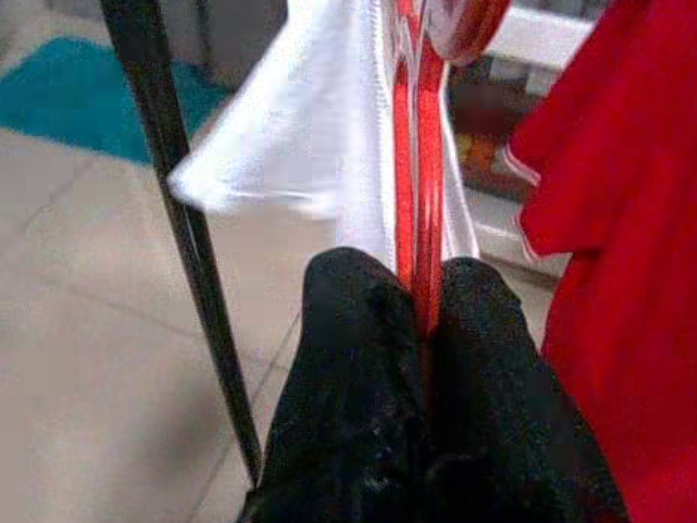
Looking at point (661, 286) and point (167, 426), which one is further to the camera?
point (167, 426)

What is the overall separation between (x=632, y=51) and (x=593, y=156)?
6.3 centimetres

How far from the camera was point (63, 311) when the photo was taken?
985 millimetres

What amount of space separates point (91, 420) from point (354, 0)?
845 millimetres

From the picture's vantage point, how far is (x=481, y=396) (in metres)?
0.065

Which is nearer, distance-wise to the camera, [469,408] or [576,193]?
[469,408]

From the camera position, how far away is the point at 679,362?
1.032 ft

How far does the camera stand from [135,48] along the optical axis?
280mm

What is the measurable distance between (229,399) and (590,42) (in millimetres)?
437

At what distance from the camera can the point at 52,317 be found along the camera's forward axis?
0.979m

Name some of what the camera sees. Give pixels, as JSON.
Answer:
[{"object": "red hanger", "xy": [408, 154]}]

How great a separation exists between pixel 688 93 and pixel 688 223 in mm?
66

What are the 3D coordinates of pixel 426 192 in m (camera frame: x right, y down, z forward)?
(0.010, -0.009, 0.080)

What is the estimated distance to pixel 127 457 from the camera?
0.852m

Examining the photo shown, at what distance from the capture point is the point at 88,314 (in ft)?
3.220

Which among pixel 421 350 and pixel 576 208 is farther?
pixel 576 208

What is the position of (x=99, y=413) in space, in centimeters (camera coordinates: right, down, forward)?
(-35.7, 21.7, 88.6)

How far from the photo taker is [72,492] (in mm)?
825
